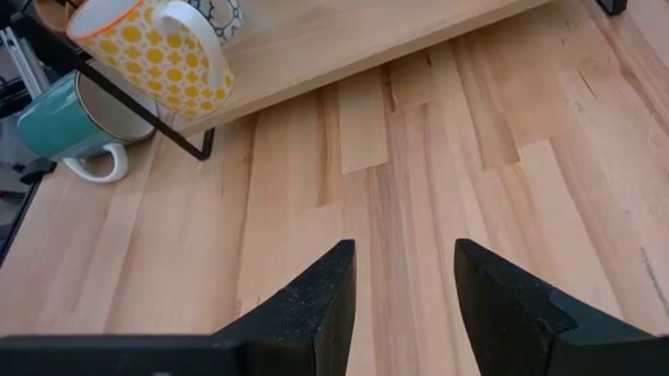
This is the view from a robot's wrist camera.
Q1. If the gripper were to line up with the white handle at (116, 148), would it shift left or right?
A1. left

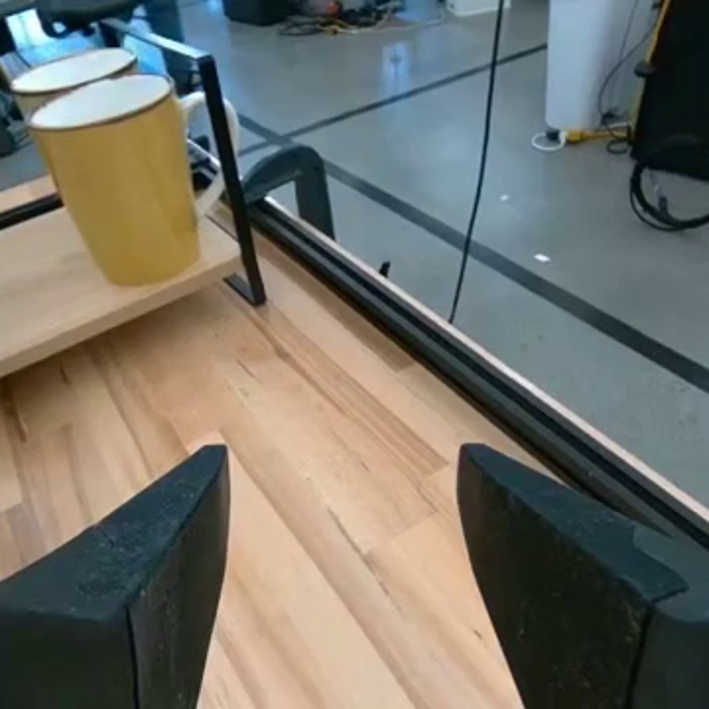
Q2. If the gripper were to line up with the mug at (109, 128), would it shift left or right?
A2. left

